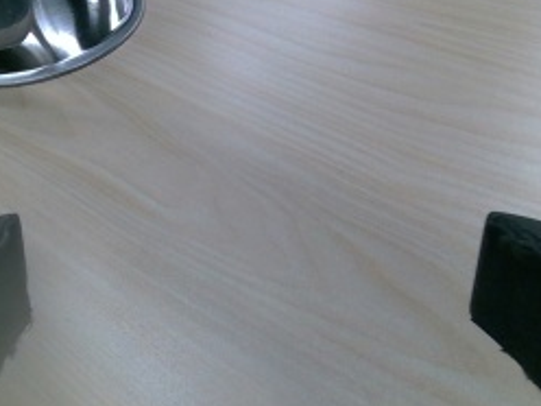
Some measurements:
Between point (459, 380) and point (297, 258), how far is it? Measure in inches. about 2.6 inches
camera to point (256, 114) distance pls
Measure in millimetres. about 237 millimetres
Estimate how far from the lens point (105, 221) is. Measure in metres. about 0.192 metres
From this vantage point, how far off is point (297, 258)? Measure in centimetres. about 18.3 centimetres
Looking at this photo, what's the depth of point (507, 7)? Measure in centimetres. about 30.1 centimetres
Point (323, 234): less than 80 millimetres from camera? no
